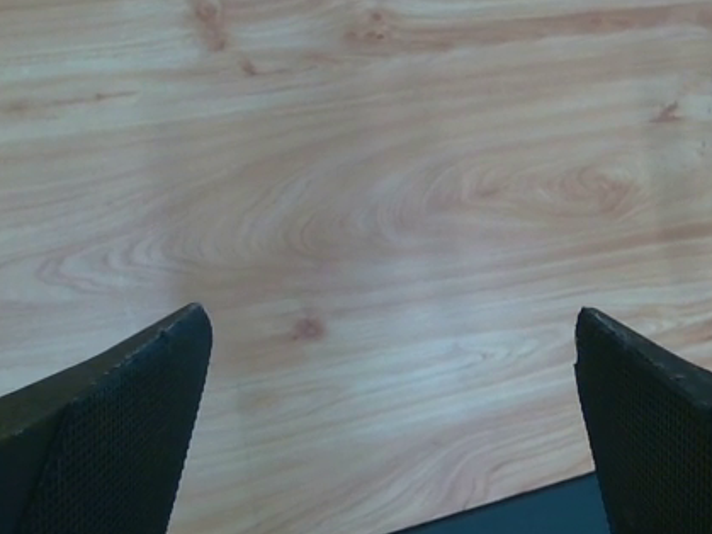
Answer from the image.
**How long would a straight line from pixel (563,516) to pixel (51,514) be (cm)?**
35.0 cm

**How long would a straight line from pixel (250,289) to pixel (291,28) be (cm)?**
14.3 cm

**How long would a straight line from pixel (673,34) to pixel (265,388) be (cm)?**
33.2 cm

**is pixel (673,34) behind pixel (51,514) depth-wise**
yep

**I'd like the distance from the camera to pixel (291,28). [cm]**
35.6 cm

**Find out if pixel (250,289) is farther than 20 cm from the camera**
yep

